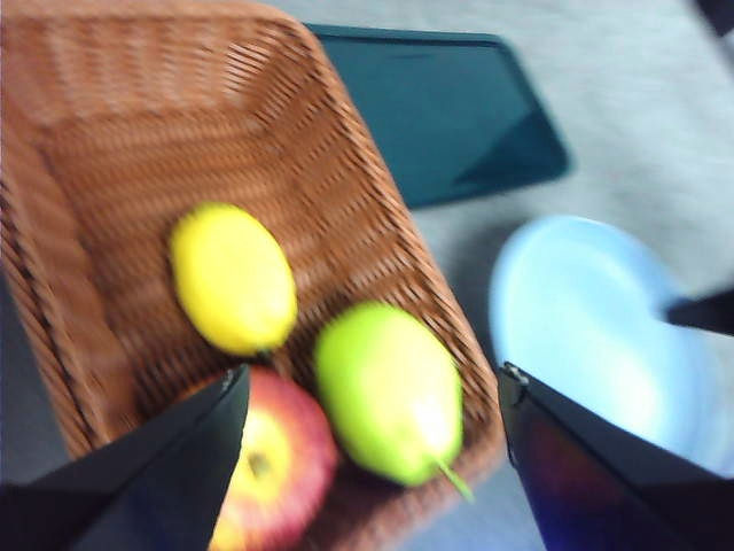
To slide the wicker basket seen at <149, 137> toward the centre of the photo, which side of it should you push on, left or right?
Left.
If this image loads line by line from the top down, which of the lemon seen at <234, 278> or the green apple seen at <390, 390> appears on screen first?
The lemon.
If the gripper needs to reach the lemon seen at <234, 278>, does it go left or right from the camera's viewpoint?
Left.
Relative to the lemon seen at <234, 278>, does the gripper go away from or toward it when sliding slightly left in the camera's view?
Toward.
